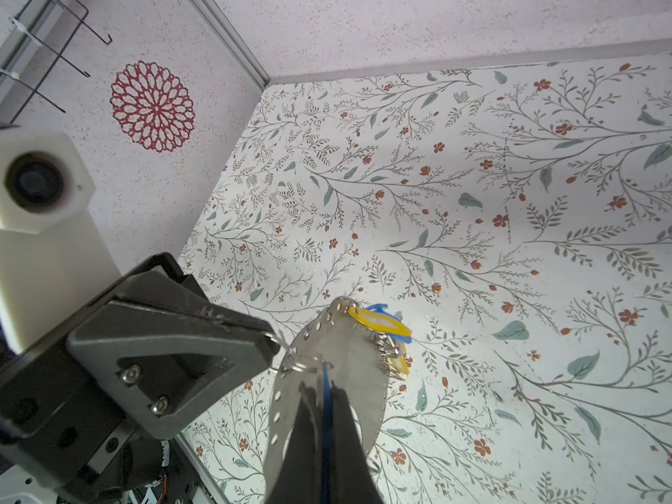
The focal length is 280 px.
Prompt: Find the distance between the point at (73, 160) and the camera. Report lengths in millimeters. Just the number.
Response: 110

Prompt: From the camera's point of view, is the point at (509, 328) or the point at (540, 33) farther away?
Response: point at (540, 33)

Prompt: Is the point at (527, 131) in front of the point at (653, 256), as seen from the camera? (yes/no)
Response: no

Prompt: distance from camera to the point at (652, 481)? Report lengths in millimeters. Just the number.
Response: 241

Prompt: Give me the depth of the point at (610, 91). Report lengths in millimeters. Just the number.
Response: 347

